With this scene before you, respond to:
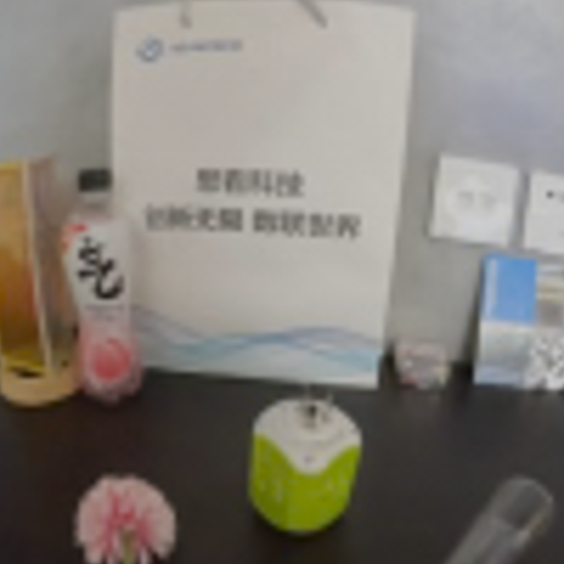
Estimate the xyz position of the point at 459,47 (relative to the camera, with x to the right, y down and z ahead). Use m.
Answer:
(0.171, -0.244, 0.437)

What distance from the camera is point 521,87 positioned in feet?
1.428

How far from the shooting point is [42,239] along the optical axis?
393mm

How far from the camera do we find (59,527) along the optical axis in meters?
0.273

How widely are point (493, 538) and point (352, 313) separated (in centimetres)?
24.6

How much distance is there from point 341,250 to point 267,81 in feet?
0.516

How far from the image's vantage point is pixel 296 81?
0.373 metres

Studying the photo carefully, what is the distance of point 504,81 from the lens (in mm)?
437

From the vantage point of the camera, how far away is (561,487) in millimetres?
318

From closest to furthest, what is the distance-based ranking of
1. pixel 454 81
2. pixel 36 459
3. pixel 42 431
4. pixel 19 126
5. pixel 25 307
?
1. pixel 36 459
2. pixel 42 431
3. pixel 25 307
4. pixel 454 81
5. pixel 19 126

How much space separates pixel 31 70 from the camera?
0.511 m

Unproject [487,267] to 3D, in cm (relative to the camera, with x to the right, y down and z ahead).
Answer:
(21.1, -1.9, 48.0)

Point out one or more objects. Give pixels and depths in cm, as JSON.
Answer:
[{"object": "green universal adapter", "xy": [301, 465], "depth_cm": 25.4}]

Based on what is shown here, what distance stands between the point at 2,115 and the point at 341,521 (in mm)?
600

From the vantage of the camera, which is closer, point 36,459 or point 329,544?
point 329,544

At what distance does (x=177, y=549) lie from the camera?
26.6 centimetres

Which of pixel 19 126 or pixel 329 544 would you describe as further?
pixel 19 126

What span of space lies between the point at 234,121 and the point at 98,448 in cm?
28.4
